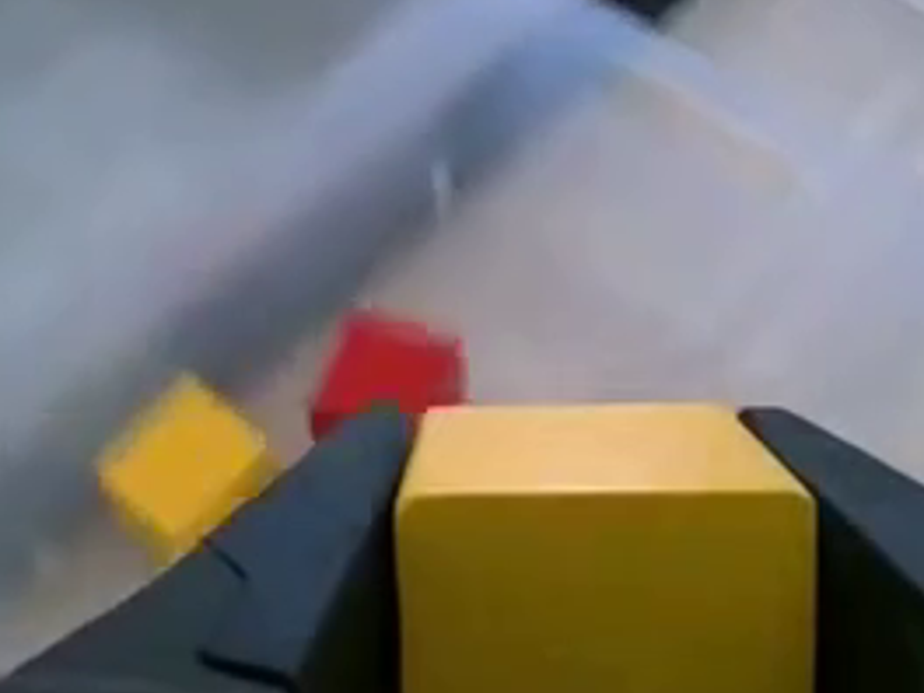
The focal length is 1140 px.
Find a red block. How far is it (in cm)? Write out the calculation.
Pixel: (383, 372)
Opposite edges: (321, 379), (460, 343)
Apparent size = sqrt((460 - 321)^2 + (379 - 343)^2) = 144 px
Physical size ≈ 3.2 cm
Distance from the camera = focal length * physical size / apparent size = 1140 * 3.2 / 144 = 25.3 cm
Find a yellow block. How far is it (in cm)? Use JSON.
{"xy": [183, 463], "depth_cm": 24.2}
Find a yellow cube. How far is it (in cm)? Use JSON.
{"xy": [603, 628], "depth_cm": 7.8}
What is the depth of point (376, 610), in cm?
8.3
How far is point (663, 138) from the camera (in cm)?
34.8
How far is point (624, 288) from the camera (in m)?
0.315
